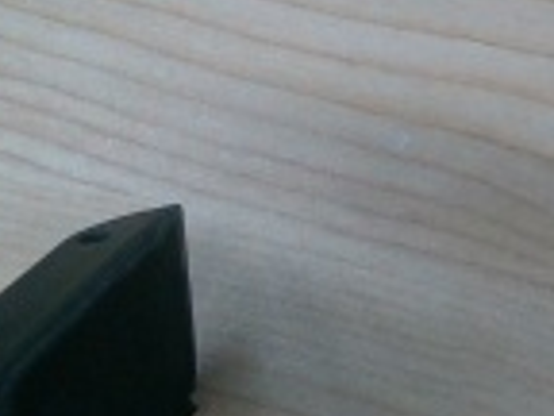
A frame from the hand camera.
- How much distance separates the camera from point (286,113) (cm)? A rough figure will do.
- 12 centimetres.
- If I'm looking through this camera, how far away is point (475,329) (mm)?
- 101 millimetres.
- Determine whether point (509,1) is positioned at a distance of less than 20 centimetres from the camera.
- Yes.
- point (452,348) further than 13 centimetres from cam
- No.
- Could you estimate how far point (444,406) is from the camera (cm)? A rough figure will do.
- 10 centimetres.
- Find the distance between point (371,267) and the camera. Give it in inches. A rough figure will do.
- 4 inches.
